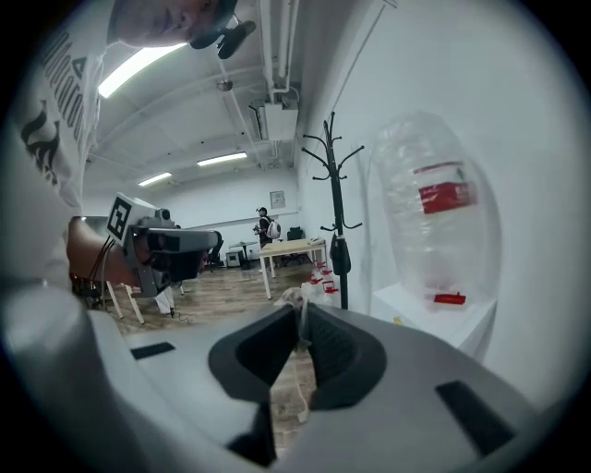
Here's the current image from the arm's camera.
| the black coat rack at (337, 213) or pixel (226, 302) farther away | pixel (226, 302) |
